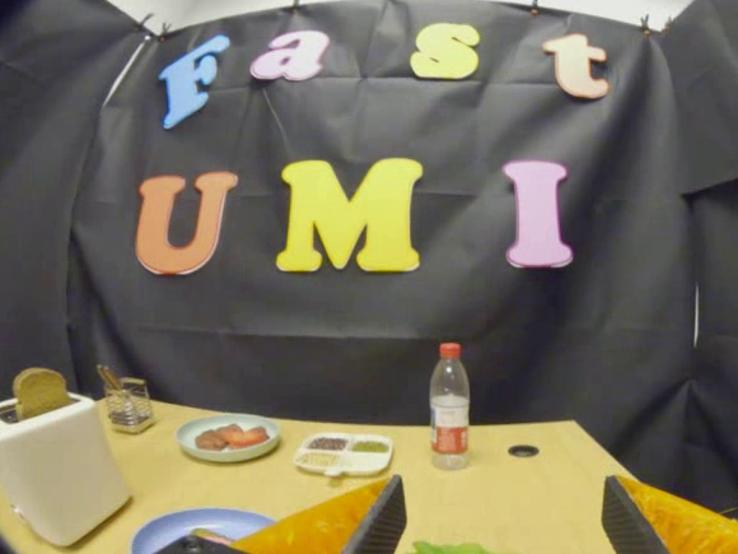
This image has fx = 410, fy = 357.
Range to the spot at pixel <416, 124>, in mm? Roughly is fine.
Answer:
1020 mm
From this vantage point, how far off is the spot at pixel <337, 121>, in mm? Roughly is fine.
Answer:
1043 mm
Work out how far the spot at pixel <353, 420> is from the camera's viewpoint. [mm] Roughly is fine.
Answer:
960 mm
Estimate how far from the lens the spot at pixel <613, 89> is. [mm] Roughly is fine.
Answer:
930 mm
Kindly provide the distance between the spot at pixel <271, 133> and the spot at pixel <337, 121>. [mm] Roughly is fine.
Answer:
191 mm
